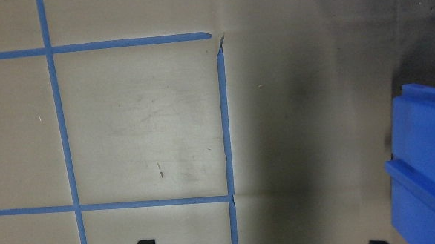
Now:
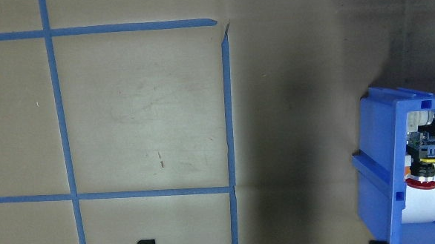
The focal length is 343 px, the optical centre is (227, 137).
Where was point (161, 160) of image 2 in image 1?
[161, 171]
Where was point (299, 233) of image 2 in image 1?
[299, 240]
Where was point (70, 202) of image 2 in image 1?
[73, 213]
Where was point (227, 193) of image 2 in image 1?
[226, 202]
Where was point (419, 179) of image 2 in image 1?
hidden
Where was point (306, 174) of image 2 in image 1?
[304, 182]
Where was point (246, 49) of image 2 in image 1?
[240, 60]
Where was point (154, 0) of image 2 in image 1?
[150, 15]
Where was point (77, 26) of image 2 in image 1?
[77, 42]
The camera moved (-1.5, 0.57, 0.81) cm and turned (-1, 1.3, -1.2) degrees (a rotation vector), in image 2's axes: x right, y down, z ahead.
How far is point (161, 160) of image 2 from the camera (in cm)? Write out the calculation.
Match in image 1: (161, 171)
Lens distortion: small
With the camera's turn undone = (161, 171) rotated by (1, -1.3, 1.2) degrees = (152, 164)
Disparity in x = 152 - 161 = -9 px, too small to triangulate
Estimated depth ≈ 50.0 cm
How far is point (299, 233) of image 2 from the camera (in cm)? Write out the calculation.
Match in image 1: (299, 240)
Lens distortion: small
With the camera's turn undone = (299, 240) rotated by (1, -1.3, 1.2) degrees = (288, 234)
Disparity in x = 288 - 299 = -11 px
Pixels from centre = 288 - 227 = 61 px
Depth = (focal length × move right - pixels from centre × move ahead) / disparity = (343 × (-1.5) - 61 × 0.81) / (-11) = (-514.5 - 49.41) / (-11) = -563.91 / (-11) = 51.3 cm
